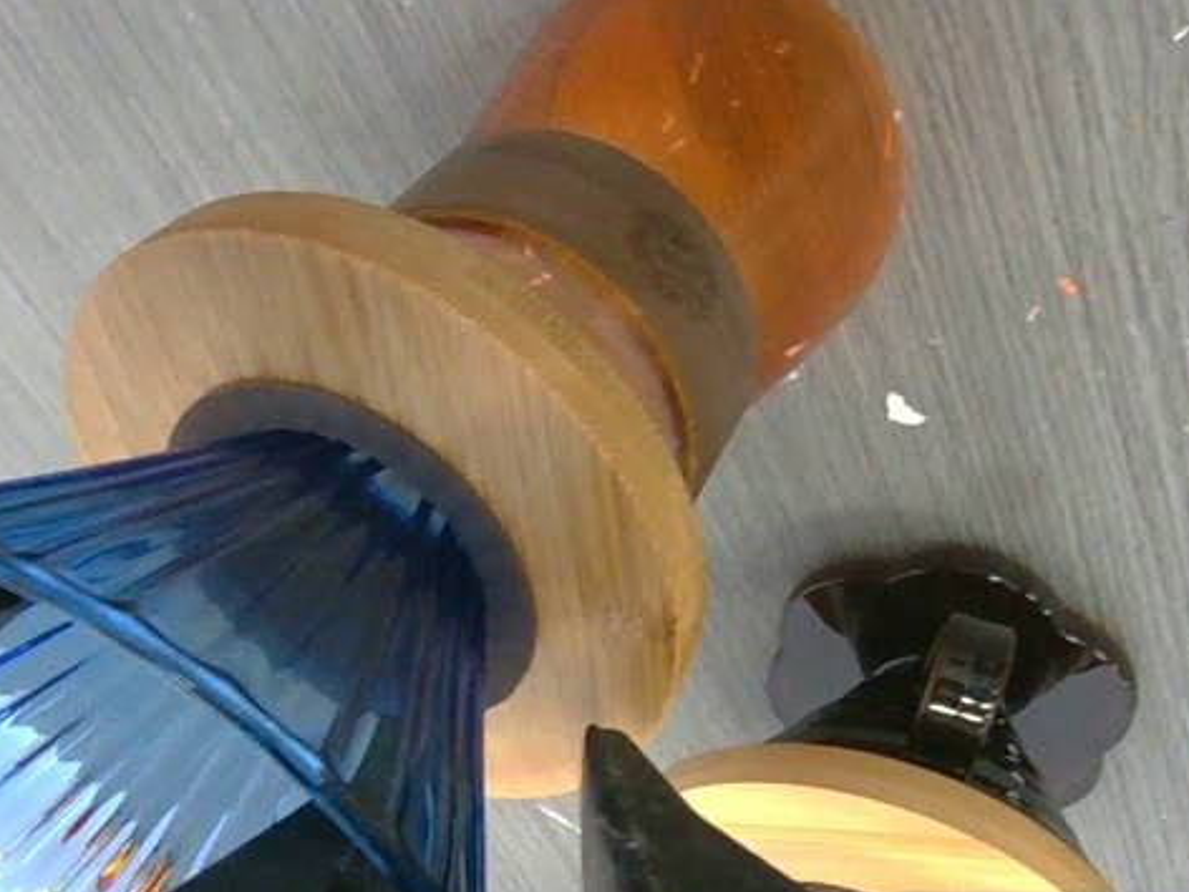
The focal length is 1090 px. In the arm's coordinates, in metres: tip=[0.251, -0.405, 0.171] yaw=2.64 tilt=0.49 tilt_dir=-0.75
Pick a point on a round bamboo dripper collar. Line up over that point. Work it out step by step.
Round bamboo dripper collar: at (532, 326)
Going straight down, the gripper lands at: (521, 706)
Offset right in the picture ≈ -0.002 m
Offset up in the picture ≈ 0.056 m
Picture right, in the arm's axes = (cos(yaw), sin(yaw)) = (cos(2.64), sin(2.64)) = (-0.877, 0.481)
Picture up, in the arm's axes = (-sin(yaw), cos(yaw)) = (-0.481, -0.877)
Move = offset right * picture right + offset up * picture up = -0.002 * (-0.877, 0.481) + 0.056 * (-0.481, -0.877) = (-0.025, -0.050) m
Target = tip + move = (0.251, -0.405) + (-0.025, -0.050) = (0.226, -0.455) m
Length of the move = sqrt((-0.025)^2 + (-0.050)^2) = 0.056 m
Lined up before moving (within 0.02 m)? 0.056 >= 0.02, so no
